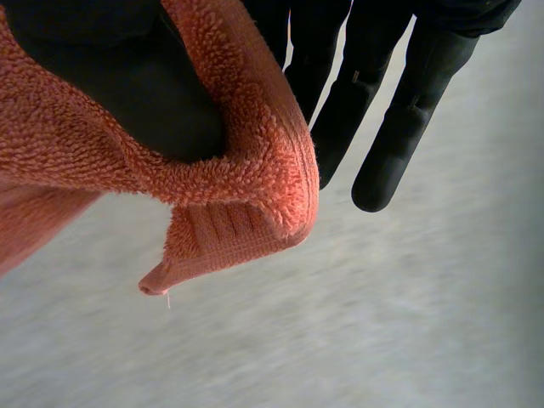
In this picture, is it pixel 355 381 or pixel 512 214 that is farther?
pixel 512 214

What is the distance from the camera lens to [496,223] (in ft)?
3.066

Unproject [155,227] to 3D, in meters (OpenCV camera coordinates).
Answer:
(-0.185, 0.043, 0.545)

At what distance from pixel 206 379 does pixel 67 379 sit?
0.225 meters

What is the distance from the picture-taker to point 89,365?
0.523m

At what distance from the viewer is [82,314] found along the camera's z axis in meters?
0.512

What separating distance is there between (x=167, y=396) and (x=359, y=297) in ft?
1.417

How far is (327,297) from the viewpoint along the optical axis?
2.320 ft

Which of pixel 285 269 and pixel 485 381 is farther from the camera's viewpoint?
pixel 485 381

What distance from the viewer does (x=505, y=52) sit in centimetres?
86.7

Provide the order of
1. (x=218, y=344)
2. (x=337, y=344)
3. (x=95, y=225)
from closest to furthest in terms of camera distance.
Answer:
(x=95, y=225) < (x=218, y=344) < (x=337, y=344)

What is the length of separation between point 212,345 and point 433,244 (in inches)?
22.77

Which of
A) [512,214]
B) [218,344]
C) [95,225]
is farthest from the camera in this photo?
[512,214]

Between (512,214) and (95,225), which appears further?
(512,214)

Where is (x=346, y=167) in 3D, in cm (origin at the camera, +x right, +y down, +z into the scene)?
(16.1, -7.1, 69.7)

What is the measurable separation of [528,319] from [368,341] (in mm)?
666

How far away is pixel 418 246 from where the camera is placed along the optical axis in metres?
0.809

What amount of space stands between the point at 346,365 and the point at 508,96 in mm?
819

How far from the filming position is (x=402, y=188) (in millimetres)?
767

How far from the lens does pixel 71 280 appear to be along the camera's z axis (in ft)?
1.645

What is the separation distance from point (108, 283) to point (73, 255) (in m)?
0.067

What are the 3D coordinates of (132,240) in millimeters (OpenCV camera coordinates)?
(-218, 63, 532)

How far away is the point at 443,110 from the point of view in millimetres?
799
